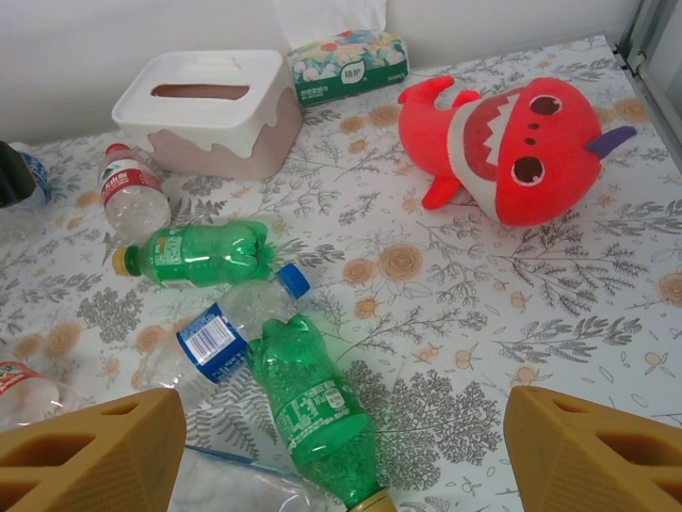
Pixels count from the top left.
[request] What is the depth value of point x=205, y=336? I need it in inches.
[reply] 13 in
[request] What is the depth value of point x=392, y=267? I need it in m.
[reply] 0.39 m
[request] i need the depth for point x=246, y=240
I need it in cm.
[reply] 38 cm
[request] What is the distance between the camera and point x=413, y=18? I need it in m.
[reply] 0.53 m
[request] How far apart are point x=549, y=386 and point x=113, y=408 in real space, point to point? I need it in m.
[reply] 0.31 m
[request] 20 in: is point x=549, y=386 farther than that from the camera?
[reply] no
